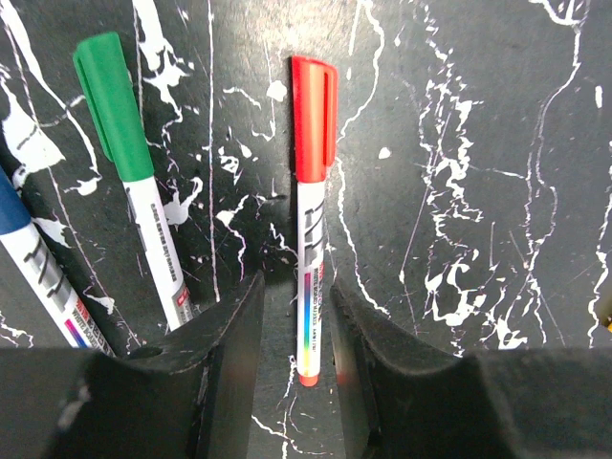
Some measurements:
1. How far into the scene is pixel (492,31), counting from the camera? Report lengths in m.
0.138
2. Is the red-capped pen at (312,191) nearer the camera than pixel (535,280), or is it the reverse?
red-capped pen at (312,191)
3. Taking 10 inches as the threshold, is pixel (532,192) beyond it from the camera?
No
